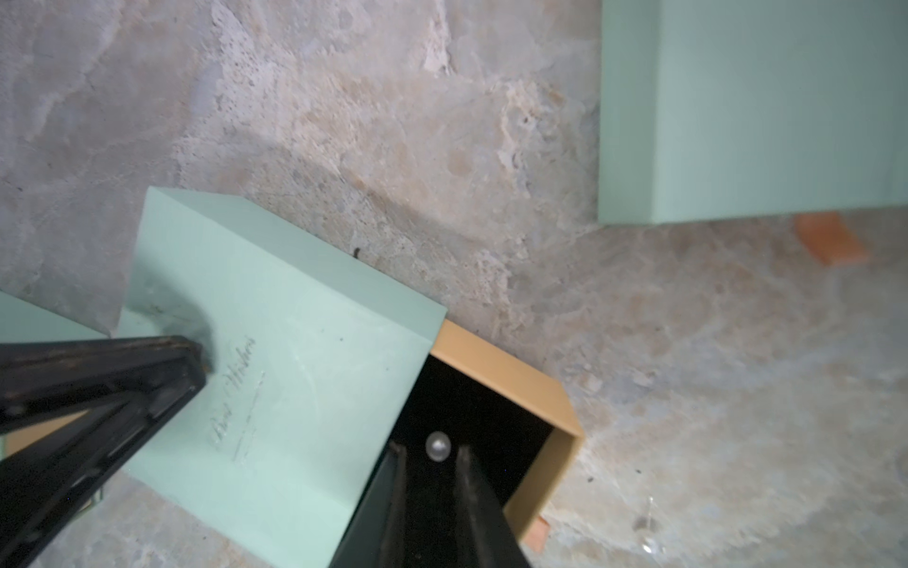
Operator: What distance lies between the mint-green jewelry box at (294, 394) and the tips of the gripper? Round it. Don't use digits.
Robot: five centimetres
